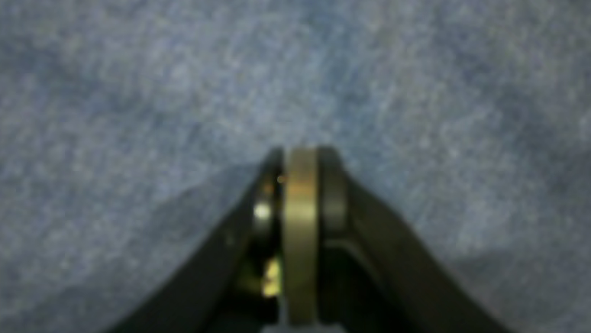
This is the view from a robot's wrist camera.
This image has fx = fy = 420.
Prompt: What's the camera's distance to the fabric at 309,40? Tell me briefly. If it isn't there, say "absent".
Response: The camera is 5.1 in from the fabric at 309,40.

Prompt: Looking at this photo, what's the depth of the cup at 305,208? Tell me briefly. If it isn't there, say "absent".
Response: absent

